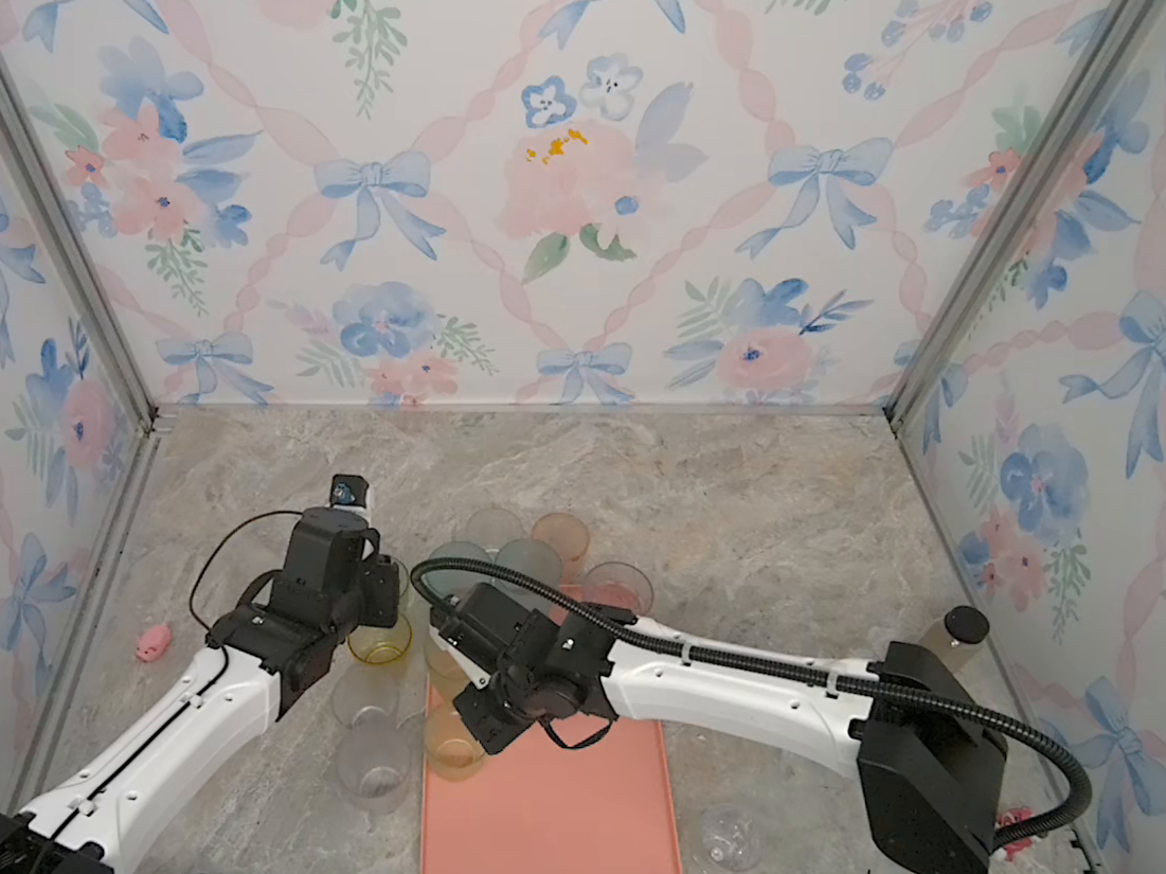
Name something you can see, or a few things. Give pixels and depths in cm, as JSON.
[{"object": "orange textured cup", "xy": [561, 532], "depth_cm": 103.7}, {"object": "clear glass cup", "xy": [374, 763], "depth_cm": 88.6}, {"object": "jar with black lid", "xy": [967, 624], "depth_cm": 89.8}, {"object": "small clear glass", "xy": [732, 841], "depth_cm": 82.2}]
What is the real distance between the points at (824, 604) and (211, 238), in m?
0.942
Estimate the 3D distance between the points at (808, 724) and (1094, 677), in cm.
62.2
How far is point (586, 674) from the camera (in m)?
0.581
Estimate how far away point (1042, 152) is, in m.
0.941
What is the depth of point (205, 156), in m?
0.968
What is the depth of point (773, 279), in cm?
111.3
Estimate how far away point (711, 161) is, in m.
0.988
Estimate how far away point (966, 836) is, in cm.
45.9
